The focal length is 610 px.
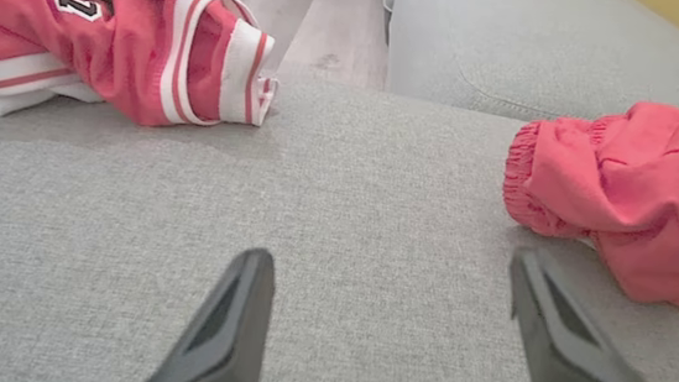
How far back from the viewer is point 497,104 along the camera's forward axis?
0.646 metres

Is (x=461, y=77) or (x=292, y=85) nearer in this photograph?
(x=292, y=85)

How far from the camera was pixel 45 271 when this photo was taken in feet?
0.758

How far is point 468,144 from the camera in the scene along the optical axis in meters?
0.392

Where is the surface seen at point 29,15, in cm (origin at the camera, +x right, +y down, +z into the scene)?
(-14.9, -8.5, 30.5)

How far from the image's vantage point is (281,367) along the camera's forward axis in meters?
0.208

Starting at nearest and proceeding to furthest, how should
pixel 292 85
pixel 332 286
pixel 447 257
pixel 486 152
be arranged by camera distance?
pixel 332 286 → pixel 447 257 → pixel 486 152 → pixel 292 85

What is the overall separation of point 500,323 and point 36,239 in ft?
0.615

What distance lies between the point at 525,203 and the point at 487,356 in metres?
0.080

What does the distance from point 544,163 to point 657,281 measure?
0.068 m

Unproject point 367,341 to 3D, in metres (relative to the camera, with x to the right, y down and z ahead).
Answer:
(0.011, 0.056, 0.223)

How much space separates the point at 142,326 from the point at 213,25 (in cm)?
17.4

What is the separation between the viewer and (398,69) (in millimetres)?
1014

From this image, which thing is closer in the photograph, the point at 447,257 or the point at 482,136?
the point at 447,257

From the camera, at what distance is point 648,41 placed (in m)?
0.889

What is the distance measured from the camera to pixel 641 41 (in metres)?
0.871

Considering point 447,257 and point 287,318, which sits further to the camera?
point 447,257

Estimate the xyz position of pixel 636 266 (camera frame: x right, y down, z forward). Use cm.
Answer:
(12.1, 3.1, 23.5)

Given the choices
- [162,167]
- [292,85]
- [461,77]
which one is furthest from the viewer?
[461,77]

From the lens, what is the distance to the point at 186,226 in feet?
0.864

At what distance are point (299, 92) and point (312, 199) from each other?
0.486ft

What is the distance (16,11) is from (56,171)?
0.083 m

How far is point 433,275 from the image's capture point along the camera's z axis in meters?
0.260
